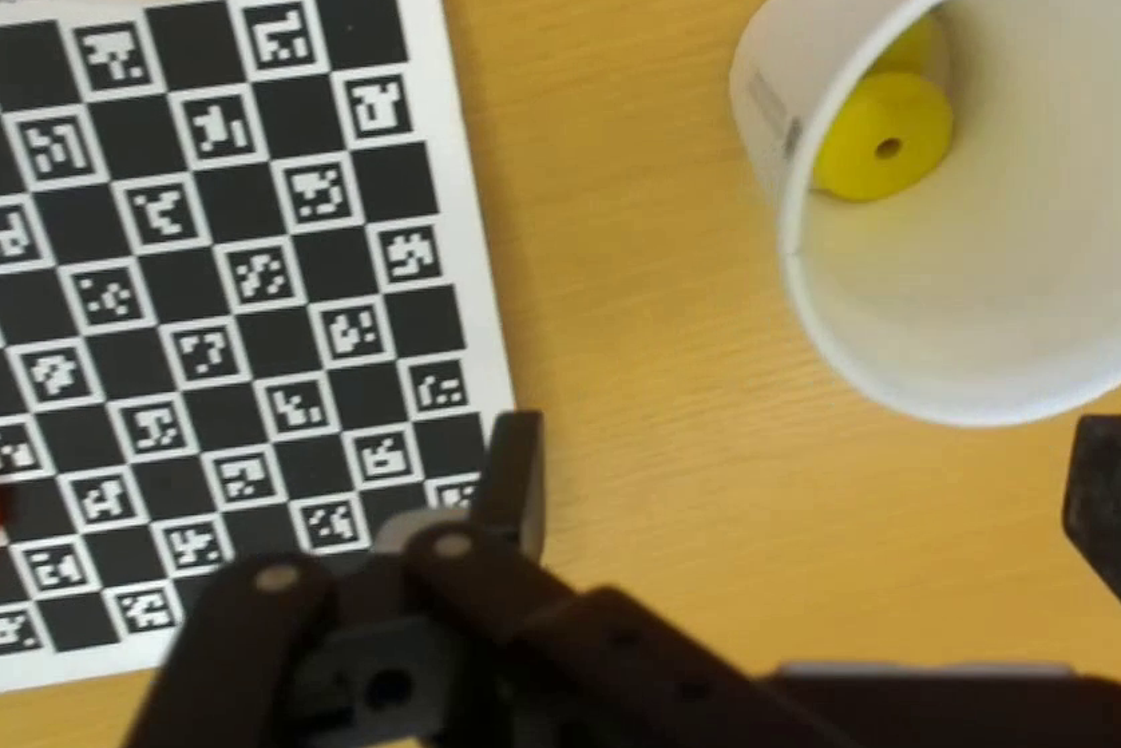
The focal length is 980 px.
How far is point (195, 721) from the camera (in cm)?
8.7
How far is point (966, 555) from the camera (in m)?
0.347
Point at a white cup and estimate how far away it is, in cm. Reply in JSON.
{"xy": [991, 291], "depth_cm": 21.9}
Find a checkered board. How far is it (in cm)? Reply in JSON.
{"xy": [130, 291], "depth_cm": 25.8}
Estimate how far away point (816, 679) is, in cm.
9.6
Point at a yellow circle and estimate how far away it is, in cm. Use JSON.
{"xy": [891, 130], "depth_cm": 26.0}
